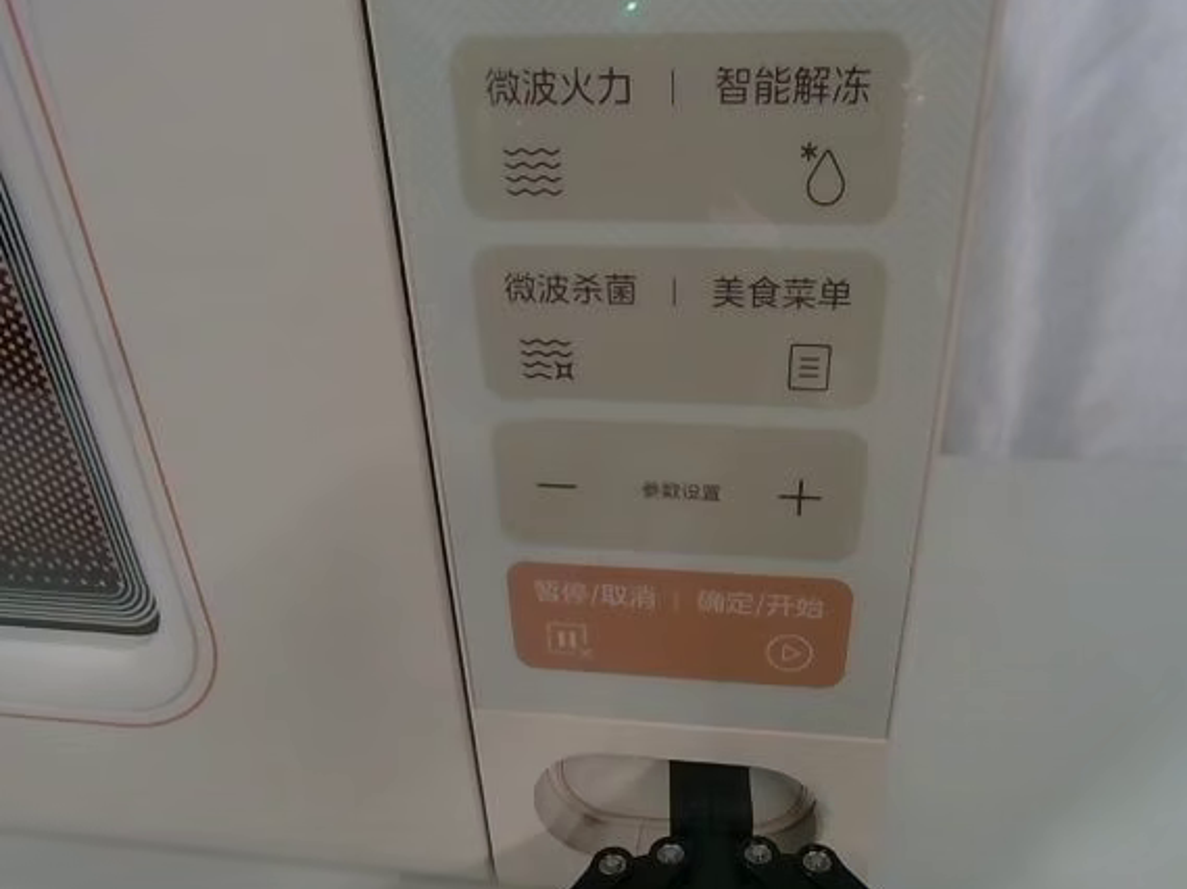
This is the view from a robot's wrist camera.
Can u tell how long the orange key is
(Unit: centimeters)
5.9 centimeters.

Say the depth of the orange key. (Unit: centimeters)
14.2 centimeters.

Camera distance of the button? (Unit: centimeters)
16.5 centimeters.

